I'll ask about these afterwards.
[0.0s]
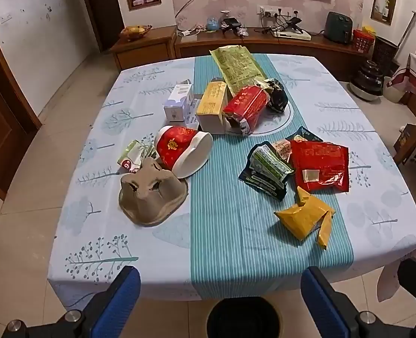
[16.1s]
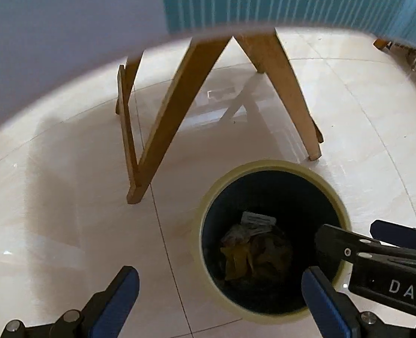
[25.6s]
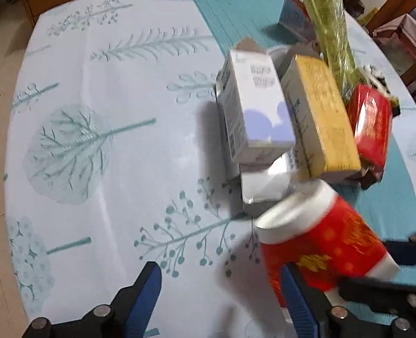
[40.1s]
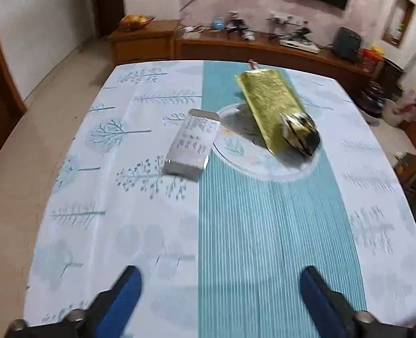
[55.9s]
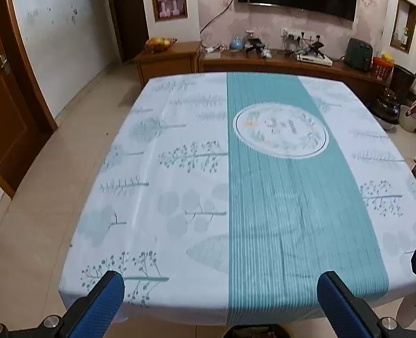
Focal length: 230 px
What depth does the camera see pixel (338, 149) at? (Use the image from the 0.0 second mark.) It's roughly 33.6cm from the lens.
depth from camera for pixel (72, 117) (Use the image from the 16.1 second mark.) Maybe 68.7cm.
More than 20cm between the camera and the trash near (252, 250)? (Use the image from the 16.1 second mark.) yes
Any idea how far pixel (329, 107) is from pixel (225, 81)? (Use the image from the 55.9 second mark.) 30.4cm or so.
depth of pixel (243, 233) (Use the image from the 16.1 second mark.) Depth: 44.0cm.
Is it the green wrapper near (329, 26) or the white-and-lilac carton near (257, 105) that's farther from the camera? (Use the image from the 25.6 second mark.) The green wrapper, I'd say.
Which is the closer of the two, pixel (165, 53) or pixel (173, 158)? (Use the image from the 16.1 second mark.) Pixel (173, 158) is closer to the camera.
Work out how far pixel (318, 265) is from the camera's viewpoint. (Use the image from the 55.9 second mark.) About 25.6cm from the camera.
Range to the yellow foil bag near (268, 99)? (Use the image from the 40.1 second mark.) About 38.4cm.
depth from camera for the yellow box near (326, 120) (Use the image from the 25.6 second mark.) That's 16.6cm.
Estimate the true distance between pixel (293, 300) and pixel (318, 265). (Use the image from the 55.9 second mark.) Around 6.1cm.
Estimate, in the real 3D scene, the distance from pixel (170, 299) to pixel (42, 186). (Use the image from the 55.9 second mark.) Close to 165.8cm.
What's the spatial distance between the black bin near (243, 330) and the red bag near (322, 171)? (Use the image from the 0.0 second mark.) Best guess: 66.3cm.
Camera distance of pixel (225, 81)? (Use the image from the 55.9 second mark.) Maybe 64.9cm.
